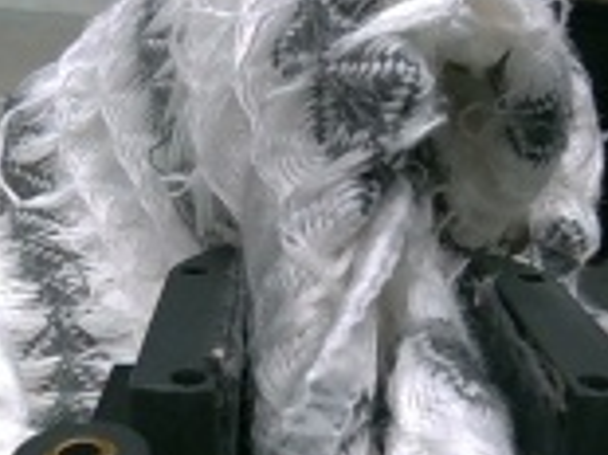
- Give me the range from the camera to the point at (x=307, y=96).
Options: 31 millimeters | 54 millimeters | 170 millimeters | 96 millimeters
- 96 millimeters
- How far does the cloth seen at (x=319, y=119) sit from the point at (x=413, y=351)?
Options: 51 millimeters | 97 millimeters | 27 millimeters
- 27 millimeters
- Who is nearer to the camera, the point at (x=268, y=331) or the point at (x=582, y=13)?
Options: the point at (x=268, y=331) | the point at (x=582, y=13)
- the point at (x=268, y=331)
